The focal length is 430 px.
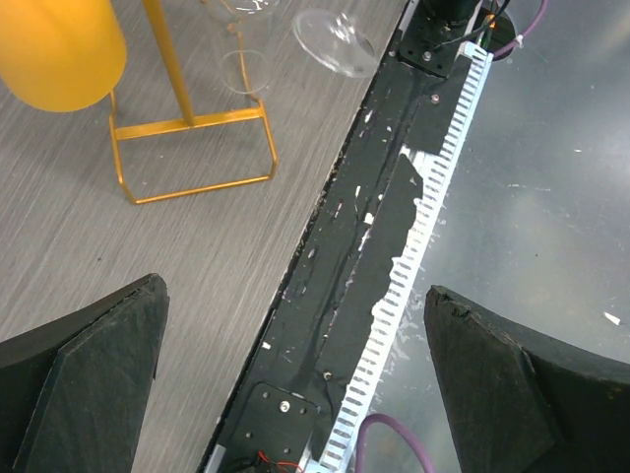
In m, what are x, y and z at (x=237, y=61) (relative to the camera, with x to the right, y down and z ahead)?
(-0.090, -0.203, 0.492)

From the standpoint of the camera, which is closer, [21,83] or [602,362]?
[602,362]

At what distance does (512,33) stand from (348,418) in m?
0.527

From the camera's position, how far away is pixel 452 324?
0.121 meters

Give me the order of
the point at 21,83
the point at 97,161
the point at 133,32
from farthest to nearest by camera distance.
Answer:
1. the point at 133,32
2. the point at 97,161
3. the point at 21,83

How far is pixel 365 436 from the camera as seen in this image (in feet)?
1.416

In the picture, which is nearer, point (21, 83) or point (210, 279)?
point (21, 83)

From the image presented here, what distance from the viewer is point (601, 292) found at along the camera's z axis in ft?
1.681

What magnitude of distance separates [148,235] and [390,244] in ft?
0.852

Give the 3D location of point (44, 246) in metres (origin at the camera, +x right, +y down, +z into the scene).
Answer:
(-0.269, 0.010, 0.414)

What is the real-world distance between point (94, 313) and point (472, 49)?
22.78 inches

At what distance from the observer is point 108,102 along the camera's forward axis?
1.491 ft

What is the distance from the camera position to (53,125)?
439 mm

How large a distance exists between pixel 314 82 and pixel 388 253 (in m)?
0.220

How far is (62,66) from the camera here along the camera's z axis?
0.238 meters

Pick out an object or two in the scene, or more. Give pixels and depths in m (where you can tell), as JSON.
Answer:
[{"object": "table", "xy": [7, 257], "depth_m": 0.406}, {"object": "wine glass rack", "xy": [169, 59]}]

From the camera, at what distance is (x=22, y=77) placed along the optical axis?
24.1 centimetres

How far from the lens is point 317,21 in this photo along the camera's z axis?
521 mm
